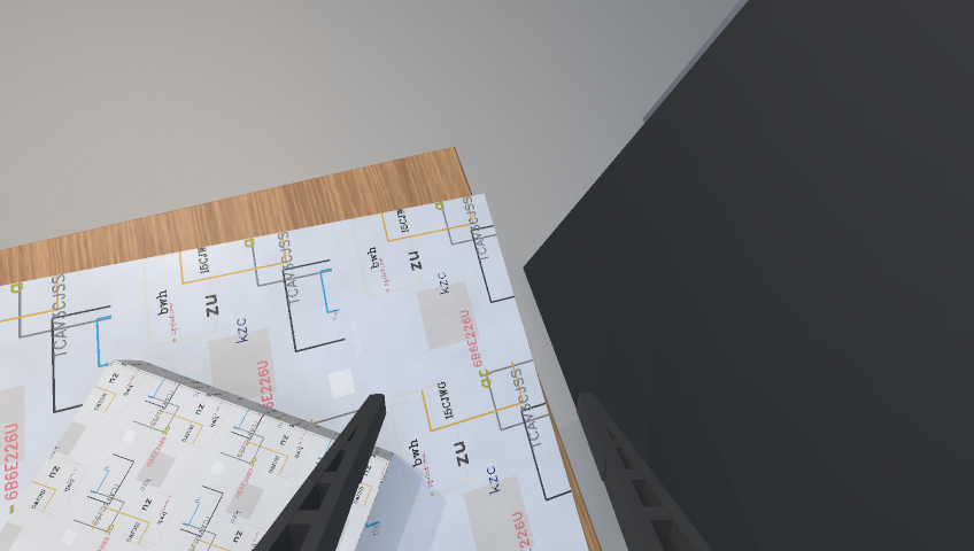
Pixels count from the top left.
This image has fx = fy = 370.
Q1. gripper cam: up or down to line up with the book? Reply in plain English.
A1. Shift down, then it points at the book.

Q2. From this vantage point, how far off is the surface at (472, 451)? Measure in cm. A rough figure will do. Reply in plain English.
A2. It's roughly 29 cm from the lens.

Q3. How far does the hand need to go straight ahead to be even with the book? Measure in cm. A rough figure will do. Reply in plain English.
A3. The book is 8 cm ahead.

